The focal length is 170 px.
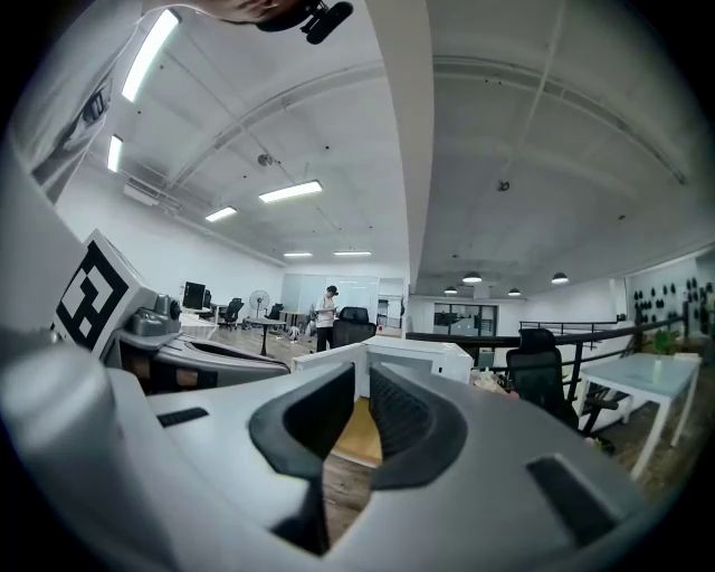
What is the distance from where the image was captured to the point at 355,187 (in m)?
2.721

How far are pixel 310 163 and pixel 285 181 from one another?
59.8 cm

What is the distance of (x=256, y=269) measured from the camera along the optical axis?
15.708 ft

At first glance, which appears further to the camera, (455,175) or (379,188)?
(379,188)

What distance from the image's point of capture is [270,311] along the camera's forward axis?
5000 mm

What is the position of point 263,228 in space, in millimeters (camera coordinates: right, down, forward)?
(-2672, -1391, 4007)

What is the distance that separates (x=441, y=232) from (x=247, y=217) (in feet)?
14.625

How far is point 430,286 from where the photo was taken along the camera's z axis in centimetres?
456.4

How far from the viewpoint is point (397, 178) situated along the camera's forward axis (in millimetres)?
2424

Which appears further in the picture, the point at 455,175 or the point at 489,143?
the point at 455,175

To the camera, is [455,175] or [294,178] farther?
[294,178]

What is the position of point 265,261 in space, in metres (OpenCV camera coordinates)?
(-3.211, -0.611, 5.056)

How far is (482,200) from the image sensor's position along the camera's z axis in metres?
2.203

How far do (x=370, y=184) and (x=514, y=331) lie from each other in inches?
204.19

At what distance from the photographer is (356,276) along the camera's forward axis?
514.3cm

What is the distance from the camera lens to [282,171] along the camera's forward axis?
90.67 inches

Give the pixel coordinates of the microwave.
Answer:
(416, 359)

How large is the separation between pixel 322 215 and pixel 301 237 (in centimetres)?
131.9
